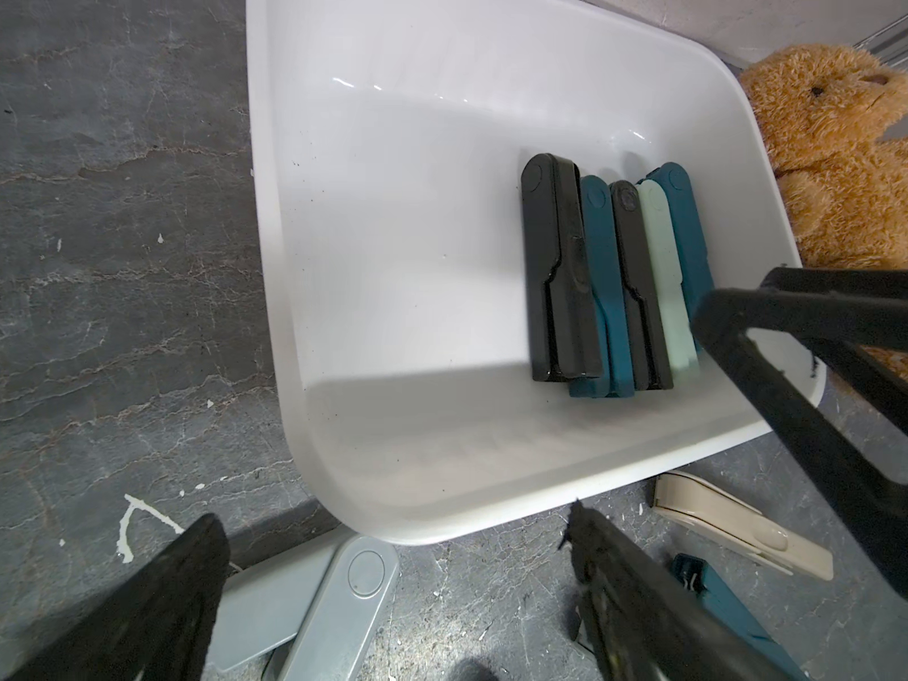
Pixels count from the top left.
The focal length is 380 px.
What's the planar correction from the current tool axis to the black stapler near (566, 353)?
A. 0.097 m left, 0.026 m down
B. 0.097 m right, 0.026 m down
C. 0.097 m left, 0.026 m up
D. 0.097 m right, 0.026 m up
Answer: B
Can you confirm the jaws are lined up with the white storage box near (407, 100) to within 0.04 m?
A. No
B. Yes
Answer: A
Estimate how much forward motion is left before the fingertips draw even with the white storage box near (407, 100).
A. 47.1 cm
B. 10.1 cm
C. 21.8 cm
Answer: C
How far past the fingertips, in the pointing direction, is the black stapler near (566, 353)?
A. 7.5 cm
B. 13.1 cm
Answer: B
